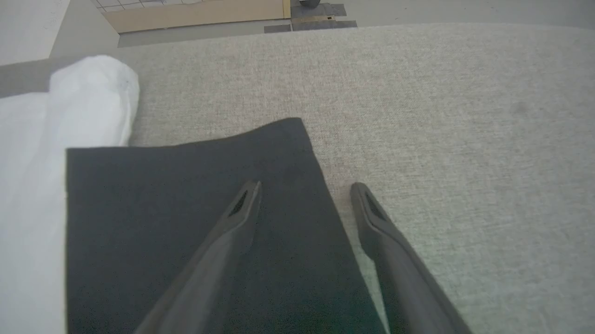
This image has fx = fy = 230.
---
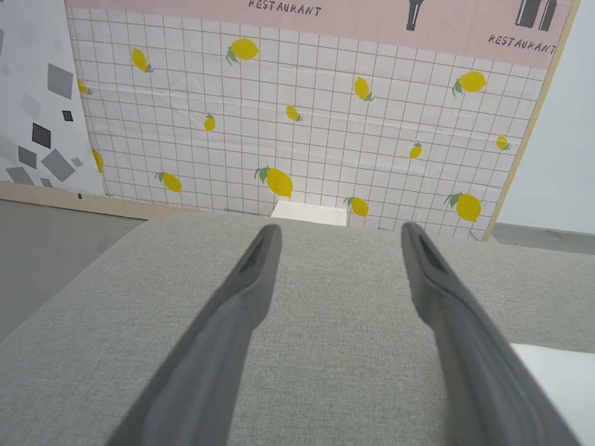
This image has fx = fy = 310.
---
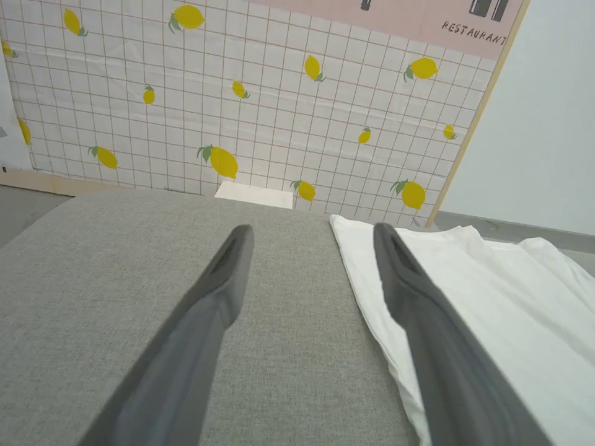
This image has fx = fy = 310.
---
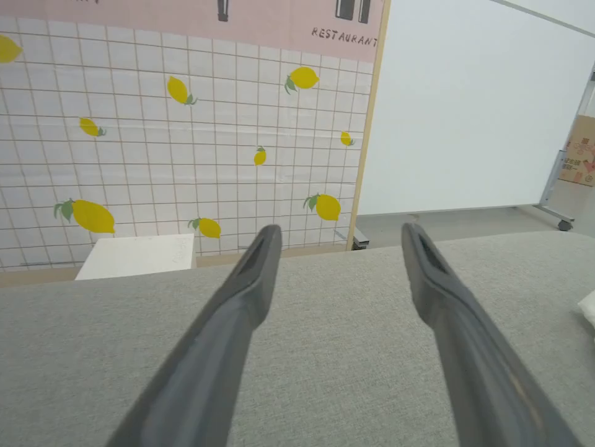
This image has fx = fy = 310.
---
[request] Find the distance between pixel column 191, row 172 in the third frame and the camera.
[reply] 0.930 m
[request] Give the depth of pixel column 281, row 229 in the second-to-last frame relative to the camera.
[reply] 0.382 m
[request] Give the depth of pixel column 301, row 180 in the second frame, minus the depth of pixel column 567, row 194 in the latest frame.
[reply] -0.880 m
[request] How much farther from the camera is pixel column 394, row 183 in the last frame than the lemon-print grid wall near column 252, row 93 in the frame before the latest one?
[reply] 0.345 m
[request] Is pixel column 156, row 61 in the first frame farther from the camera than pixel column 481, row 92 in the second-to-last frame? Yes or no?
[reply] no
